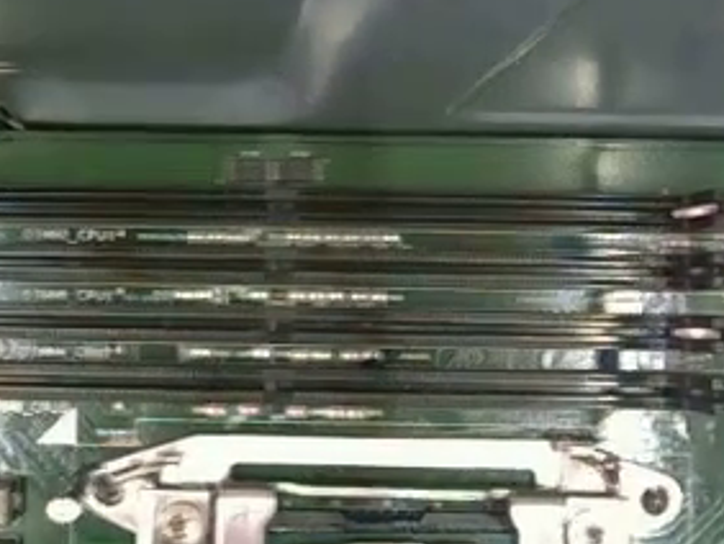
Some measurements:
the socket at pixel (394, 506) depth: 6.9 in
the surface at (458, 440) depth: 7.1 in
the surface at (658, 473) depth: 7.4 in
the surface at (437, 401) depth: 7.1 in
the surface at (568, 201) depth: 7.3 in
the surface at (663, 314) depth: 7.3 in
